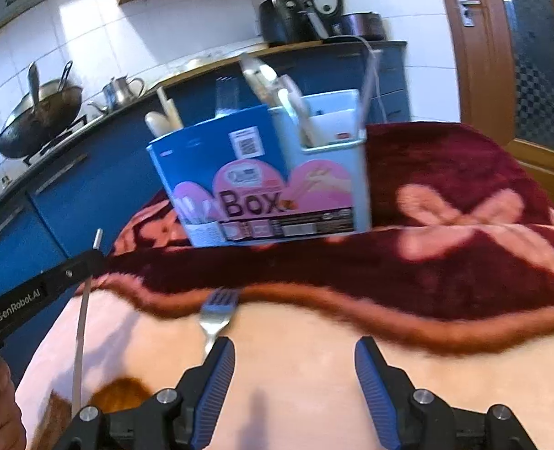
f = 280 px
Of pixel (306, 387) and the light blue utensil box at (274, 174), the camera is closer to pixel (306, 387).
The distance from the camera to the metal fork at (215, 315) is 7.1 in.
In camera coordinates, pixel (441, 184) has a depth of 10.0 in.
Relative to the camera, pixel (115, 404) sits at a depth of 5.8 in.
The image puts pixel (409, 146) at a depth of 14.0 in.
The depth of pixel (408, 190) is 10.4 in.
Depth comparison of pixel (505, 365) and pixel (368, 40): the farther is pixel (368, 40).
